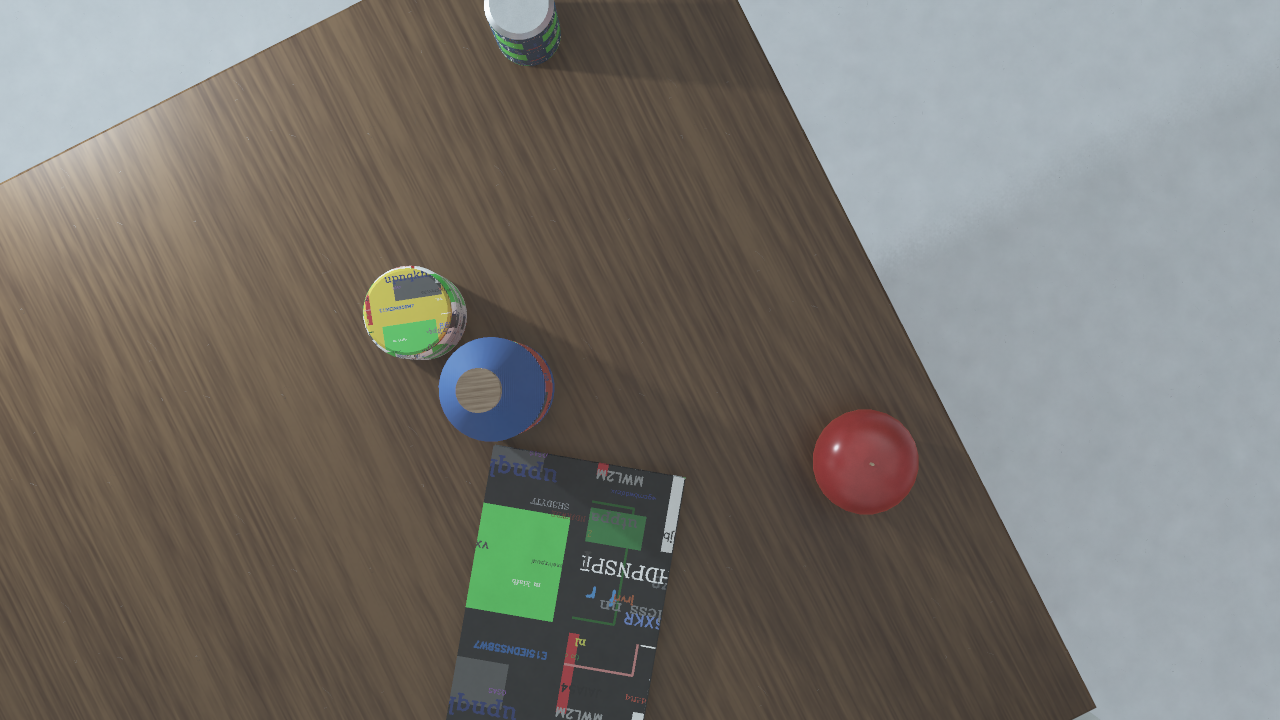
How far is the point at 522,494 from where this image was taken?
158.4cm

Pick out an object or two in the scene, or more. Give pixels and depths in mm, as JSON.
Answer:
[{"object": "jar", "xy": [414, 313], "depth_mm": 1486}, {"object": "bottle", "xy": [495, 389], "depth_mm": 1303}]

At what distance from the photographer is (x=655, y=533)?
1.584 m

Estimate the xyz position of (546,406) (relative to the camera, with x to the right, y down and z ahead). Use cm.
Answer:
(-7.3, 3.6, 152.1)

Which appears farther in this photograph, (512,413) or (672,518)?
(672,518)

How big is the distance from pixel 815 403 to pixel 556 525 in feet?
0.768

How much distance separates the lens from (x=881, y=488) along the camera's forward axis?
153.0 centimetres

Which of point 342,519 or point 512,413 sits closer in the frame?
point 512,413

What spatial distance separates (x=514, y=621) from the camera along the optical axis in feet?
5.193

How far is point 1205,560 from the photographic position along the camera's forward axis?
2.404 metres

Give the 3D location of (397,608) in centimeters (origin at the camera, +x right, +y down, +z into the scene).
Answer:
(-19.9, 20.4, 160.3)

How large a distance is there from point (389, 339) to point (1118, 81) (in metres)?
1.252

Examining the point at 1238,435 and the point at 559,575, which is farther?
the point at 1238,435

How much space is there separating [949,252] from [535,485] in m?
0.975

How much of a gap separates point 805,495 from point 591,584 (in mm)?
190

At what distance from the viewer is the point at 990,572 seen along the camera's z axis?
1.603m

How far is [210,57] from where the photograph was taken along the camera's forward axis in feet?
7.906

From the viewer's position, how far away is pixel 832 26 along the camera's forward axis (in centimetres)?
241.0
